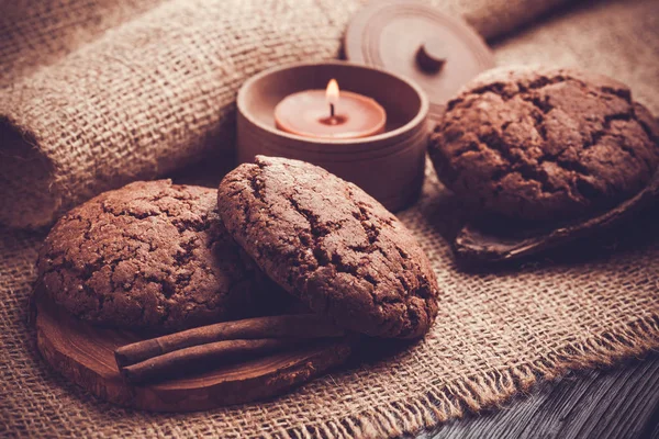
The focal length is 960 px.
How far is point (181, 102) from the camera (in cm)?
39.2
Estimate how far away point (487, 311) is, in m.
0.337
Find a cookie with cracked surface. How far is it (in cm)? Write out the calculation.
Pixel: (149, 261)
Edge pixels: (42, 250), (281, 292)
Size in the image = sqrt((281 - 42)**2 + (292 - 250)**2) = 243 px
True size ~ 7.8 cm
Depth = focal length * true size / size in the image = 960 * 7.8 / 243 = 30.8 cm
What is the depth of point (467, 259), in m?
0.356
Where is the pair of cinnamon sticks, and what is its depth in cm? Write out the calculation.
Pixel: (218, 345)
Edge pixels: (116, 364), (341, 329)
Size in the image = sqrt((341 - 116)**2 + (364 - 329)**2) = 228 px
True size ~ 7.0 cm
Depth = focal length * true size / size in the image = 960 * 7.0 / 228 = 29.5 cm
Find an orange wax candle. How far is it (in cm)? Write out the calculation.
Pixel: (330, 114)
Edge pixels: (275, 112), (386, 116)
Size in the image = sqrt((386 - 275)**2 + (116 - 112)**2) = 111 px
True size ~ 4.5 cm
Depth = focal length * true size / size in the image = 960 * 4.5 / 111 = 38.9 cm
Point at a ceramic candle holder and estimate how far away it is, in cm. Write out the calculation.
Pixel: (352, 156)
Edge pixels: (237, 97), (424, 152)
Size in the image = sqrt((424 - 237)**2 + (152 - 97)**2) = 195 px
True size ~ 7.7 cm
Depth = focal length * true size / size in the image = 960 * 7.7 / 195 = 37.9 cm
